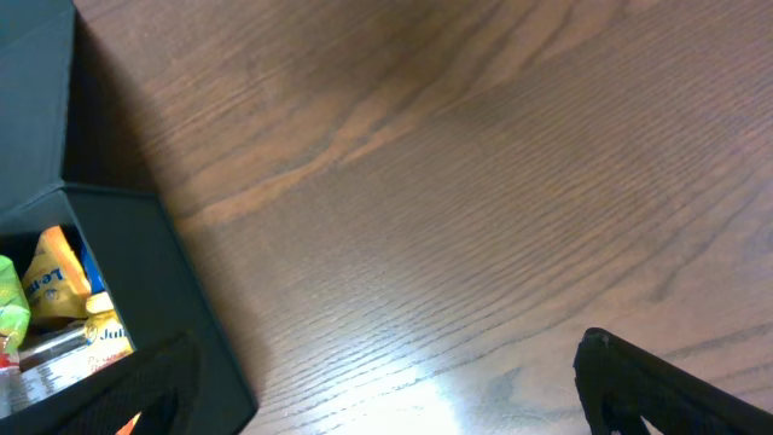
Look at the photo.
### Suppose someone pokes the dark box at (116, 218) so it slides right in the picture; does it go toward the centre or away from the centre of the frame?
toward the centre

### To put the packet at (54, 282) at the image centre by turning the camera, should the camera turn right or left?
left

